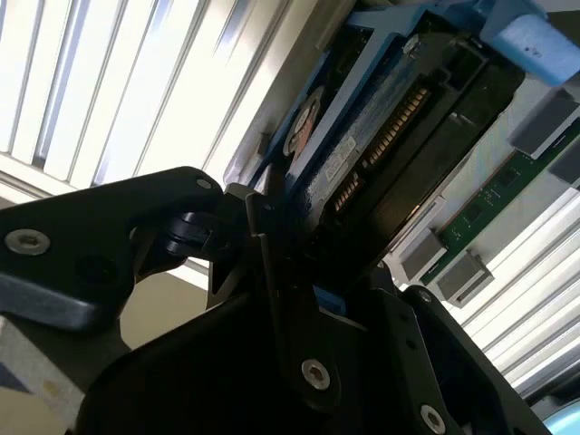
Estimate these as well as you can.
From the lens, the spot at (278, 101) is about 0.222 metres away.
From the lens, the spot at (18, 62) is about 0.217 metres away.
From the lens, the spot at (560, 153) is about 0.204 metres away.
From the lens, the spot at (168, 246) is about 0.096 metres away.
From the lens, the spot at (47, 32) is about 0.208 metres away.
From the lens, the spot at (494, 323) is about 0.314 metres away.
